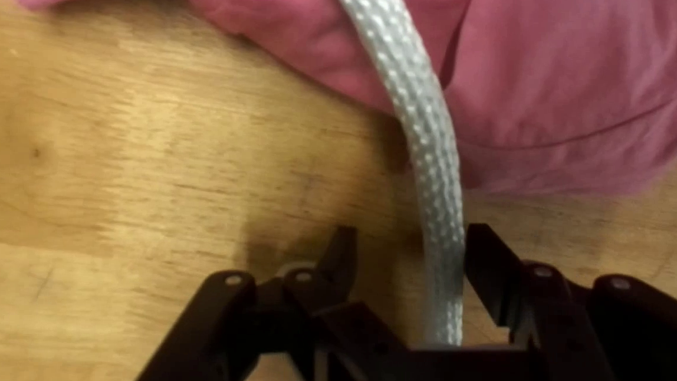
Seen from the camera, pixel [632, 135] lies at a depth of 12.7cm.
The distance separating pixel [563, 68] and pixel [525, 5] is roughly 2.0cm.
From the viewpoint of this photo, pixel [169, 248] is 15.7cm away.
Pixel [28, 351] sits deeper in the scene than pixel [525, 5], by 4.1cm.
